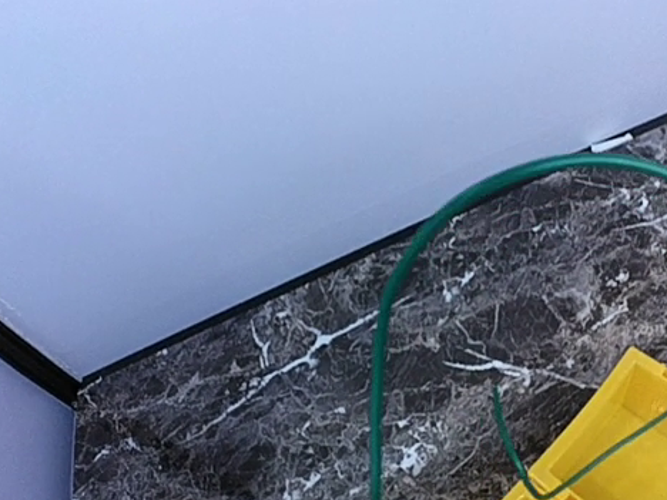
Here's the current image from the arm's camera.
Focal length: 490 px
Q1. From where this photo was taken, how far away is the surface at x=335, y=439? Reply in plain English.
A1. It's roughly 0.421 metres from the lens.

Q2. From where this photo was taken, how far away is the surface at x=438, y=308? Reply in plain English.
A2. It's roughly 0.475 metres from the lens.

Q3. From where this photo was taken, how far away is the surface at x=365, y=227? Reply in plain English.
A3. It's roughly 0.576 metres from the lens.

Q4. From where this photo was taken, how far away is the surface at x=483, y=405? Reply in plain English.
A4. It's roughly 0.389 metres from the lens.

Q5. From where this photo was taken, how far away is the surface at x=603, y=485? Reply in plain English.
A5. It's roughly 0.300 metres from the lens.

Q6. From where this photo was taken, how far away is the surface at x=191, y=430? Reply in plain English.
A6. It's roughly 0.483 metres from the lens.

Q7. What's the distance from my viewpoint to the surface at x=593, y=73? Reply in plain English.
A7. Somewhere near 0.500 metres.

